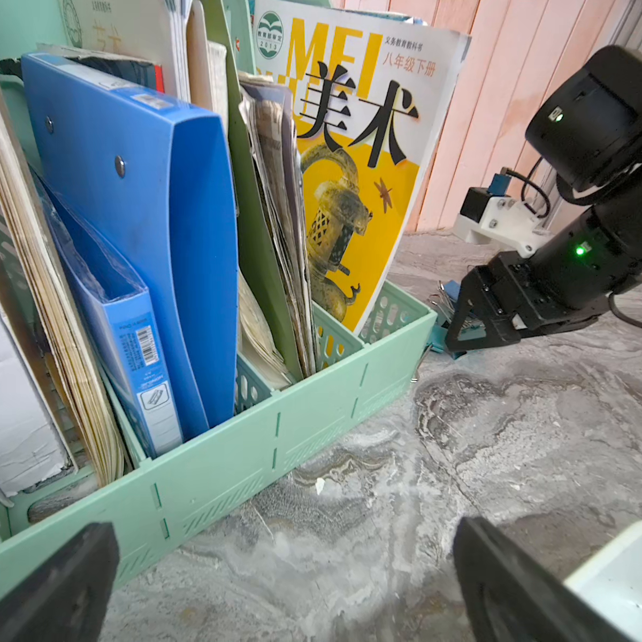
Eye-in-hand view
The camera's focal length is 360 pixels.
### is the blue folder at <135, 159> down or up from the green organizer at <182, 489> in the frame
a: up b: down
a

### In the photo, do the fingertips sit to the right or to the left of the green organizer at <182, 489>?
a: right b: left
a

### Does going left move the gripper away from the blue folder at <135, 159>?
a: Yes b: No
b

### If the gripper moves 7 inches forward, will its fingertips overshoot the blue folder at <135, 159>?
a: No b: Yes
b

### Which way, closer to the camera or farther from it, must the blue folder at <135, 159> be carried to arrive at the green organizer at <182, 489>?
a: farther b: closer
a

